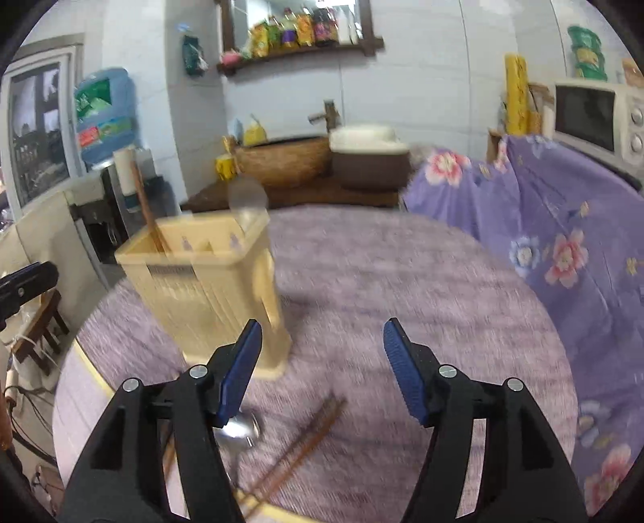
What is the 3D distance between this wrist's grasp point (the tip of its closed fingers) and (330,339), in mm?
153

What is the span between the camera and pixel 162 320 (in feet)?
0.684

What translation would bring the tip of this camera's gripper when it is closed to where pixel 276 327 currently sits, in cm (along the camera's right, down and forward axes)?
(-4.5, 2.8, 9.7)

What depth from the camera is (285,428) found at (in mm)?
186

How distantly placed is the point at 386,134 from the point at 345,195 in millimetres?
212

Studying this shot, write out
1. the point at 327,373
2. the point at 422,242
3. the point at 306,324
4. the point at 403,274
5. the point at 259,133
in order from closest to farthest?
the point at 327,373 < the point at 306,324 < the point at 403,274 < the point at 422,242 < the point at 259,133

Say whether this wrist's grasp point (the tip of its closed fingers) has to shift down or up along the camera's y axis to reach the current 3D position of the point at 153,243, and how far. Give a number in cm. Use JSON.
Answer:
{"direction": "up", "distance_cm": 5.2}

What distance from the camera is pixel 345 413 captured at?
0.639 feet

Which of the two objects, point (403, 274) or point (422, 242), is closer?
point (403, 274)

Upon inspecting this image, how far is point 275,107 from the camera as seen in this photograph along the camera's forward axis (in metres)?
0.983

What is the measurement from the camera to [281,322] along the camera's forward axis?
245 mm

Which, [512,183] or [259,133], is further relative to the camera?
[259,133]

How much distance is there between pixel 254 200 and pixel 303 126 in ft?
3.296

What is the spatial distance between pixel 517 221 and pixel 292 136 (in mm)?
999

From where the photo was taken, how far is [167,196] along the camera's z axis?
88.6 centimetres

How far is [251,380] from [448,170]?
67.4 centimetres

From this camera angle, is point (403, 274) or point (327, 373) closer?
point (327, 373)

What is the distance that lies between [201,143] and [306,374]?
3.410 feet

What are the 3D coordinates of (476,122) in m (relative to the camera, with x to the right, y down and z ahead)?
(0.704, -0.625, 0.844)

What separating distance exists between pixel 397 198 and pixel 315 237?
1.077ft

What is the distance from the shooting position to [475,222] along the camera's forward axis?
584 millimetres

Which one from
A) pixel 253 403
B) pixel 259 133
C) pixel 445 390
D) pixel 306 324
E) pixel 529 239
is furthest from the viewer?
pixel 259 133

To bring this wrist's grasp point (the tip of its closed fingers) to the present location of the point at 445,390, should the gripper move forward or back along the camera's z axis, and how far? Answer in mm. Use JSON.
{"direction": "back", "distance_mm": 65}

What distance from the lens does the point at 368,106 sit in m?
0.924

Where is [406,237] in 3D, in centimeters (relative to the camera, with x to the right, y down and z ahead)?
(15.4, -4.0, 43.7)

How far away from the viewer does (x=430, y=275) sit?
0.342 m

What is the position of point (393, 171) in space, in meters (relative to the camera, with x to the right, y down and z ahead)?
(0.193, -0.240, 0.629)
